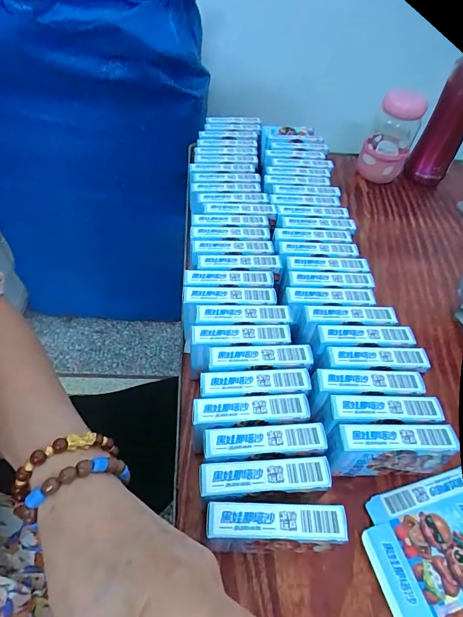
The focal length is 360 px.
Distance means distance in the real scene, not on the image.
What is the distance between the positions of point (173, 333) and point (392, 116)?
85.5 centimetres

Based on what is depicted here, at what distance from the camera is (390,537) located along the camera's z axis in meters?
0.29

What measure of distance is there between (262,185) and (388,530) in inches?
15.99

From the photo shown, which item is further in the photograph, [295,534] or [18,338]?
[18,338]

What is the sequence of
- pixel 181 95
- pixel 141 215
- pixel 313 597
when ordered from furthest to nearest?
pixel 141 215, pixel 181 95, pixel 313 597

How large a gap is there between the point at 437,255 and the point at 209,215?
0.34 metres

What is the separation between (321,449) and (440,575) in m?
0.14

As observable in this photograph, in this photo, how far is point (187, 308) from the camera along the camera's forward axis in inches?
14.24

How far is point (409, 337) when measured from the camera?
34.5cm

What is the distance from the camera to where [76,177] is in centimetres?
79.1

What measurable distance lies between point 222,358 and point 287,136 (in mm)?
438

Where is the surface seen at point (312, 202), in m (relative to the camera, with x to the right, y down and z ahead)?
(0.106, -0.138, 0.475)

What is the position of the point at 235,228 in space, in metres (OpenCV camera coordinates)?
(0.005, -0.094, 0.428)

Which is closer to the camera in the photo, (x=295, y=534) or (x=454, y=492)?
(x=295, y=534)

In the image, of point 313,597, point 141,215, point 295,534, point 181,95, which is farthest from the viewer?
point 141,215

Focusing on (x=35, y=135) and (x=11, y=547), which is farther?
(x=35, y=135)

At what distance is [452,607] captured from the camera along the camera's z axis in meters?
0.27

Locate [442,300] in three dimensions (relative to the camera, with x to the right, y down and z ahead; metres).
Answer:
(0.271, -0.010, 0.467)

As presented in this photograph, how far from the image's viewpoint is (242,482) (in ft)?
0.82

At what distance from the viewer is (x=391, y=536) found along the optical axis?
29.0cm

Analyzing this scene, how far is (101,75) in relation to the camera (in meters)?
0.58

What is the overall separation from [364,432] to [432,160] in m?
0.54

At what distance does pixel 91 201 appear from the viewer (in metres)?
0.84
